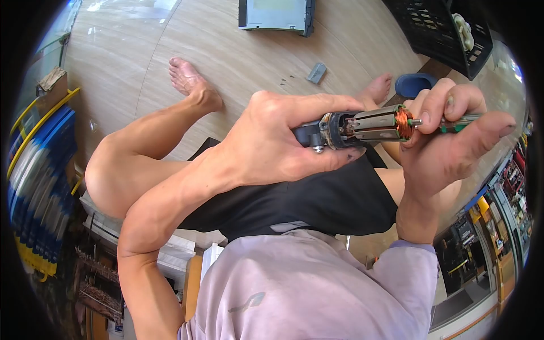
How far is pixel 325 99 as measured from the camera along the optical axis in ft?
0.406

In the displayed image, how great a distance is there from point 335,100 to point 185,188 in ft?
0.546

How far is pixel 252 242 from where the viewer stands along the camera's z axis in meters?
0.319

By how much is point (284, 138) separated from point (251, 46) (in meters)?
0.447

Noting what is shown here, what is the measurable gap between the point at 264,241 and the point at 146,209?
0.227 meters

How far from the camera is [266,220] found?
370 millimetres

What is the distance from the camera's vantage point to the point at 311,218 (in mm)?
370

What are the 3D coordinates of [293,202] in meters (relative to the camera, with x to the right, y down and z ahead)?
(0.045, 0.062, 0.374)

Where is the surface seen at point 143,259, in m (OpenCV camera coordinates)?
(-0.184, 0.120, 0.174)

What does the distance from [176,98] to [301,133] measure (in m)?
0.544

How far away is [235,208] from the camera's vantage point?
1.181 ft

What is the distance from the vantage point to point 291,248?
0.328m

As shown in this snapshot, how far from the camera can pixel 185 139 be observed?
0.376 metres

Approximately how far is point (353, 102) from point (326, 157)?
5.6 centimetres

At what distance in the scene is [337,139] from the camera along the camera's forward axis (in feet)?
0.428

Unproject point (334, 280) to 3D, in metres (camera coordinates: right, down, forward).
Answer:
(0.089, 0.153, 0.205)

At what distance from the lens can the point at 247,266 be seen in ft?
0.726
